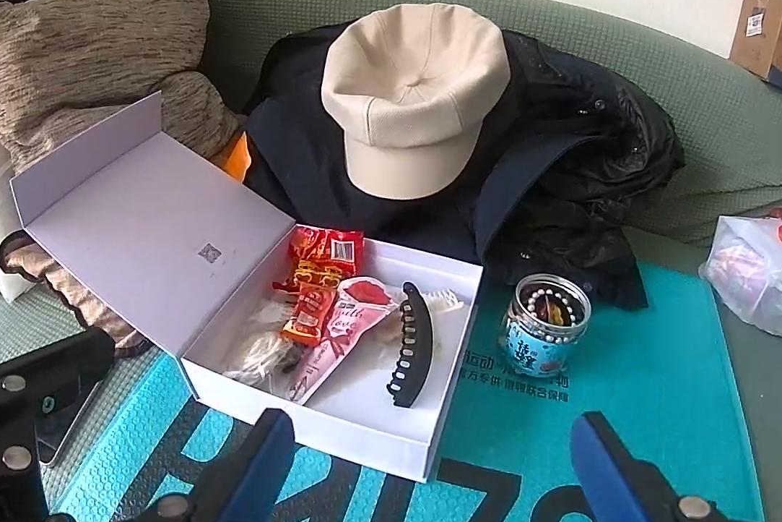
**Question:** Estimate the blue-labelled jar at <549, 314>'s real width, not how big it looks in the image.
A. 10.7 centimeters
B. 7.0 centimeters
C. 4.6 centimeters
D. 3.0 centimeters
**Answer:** B

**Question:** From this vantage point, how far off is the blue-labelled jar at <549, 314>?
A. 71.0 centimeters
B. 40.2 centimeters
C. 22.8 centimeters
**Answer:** B

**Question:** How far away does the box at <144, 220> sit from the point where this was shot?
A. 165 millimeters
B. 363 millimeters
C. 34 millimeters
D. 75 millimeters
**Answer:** B

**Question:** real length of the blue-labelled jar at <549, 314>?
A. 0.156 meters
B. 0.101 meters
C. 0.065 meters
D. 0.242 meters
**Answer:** B

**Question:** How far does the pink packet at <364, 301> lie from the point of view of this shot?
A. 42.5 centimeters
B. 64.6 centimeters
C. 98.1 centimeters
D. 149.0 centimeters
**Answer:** A

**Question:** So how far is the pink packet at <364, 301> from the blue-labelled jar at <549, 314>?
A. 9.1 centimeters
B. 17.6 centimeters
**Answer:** B

